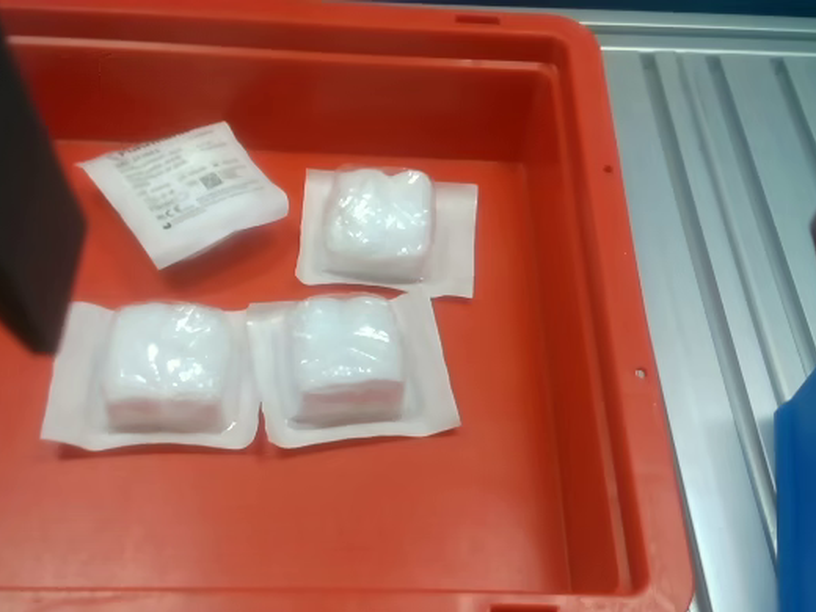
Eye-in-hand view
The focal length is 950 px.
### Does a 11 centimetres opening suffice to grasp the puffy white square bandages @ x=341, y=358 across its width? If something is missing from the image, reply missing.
Yep.

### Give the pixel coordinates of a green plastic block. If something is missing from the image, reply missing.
missing

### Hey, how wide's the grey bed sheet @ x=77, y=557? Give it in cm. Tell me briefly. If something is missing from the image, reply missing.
missing

